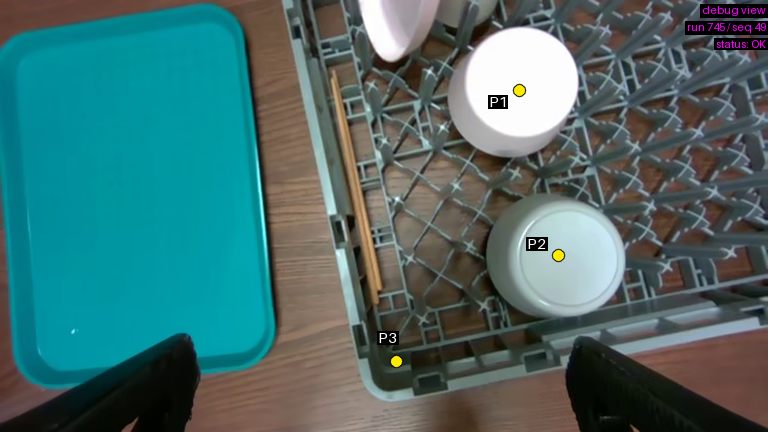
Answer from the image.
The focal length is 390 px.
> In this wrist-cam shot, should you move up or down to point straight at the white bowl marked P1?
Up
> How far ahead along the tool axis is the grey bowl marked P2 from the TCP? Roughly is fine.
Roughly 21 cm
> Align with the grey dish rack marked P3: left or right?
Right
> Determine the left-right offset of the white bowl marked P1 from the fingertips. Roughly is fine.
12 cm right
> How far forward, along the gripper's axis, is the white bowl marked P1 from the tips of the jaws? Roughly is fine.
Roughly 28 cm
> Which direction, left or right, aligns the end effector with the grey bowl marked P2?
Right
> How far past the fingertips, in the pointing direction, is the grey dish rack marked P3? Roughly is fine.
Roughly 22 cm
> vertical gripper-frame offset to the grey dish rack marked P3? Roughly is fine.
22 cm down
